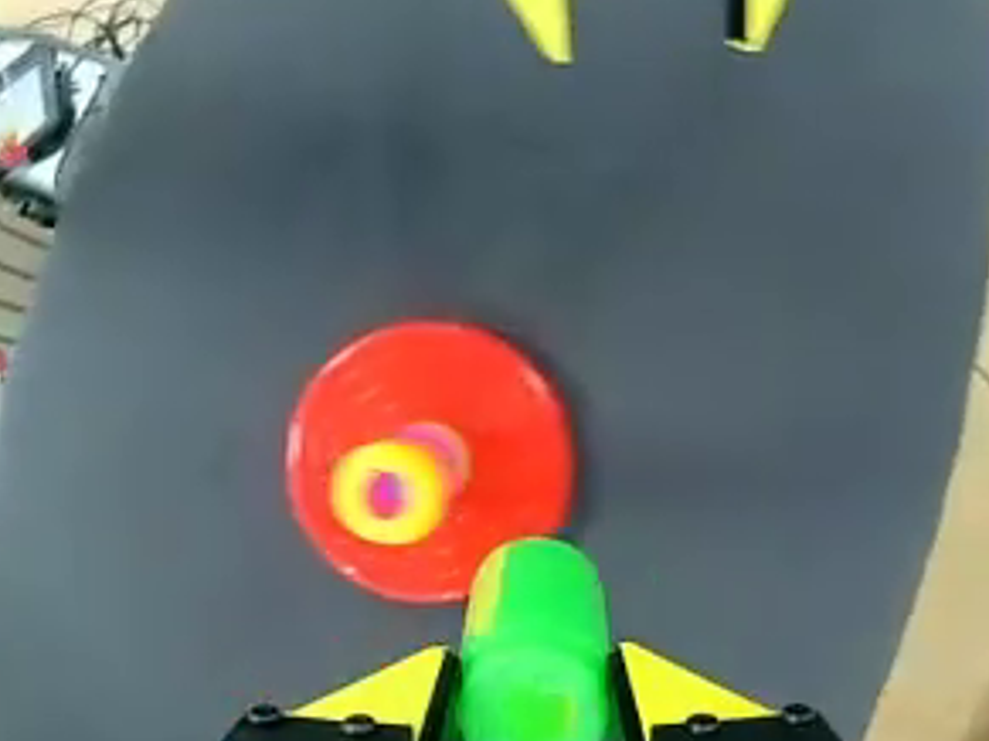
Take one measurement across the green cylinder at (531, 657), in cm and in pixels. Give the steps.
Real size ≈ 2.2 cm
Endpoints: (463, 657), (606, 657)
Apparent size = 606 - 463 = 143 px
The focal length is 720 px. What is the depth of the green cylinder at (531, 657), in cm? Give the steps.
Distance from the camera = focal length · real size / apparent size = 720 · 2.2 / 143 = 11.1 cm
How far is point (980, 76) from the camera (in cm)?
48.3
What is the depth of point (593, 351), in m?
0.45
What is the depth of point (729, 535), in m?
0.45
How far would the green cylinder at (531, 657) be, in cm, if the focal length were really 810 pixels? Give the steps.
Distance from the camera = focal length · real size / apparent size = 810 · 2.2 / 143 = 12.5 cm
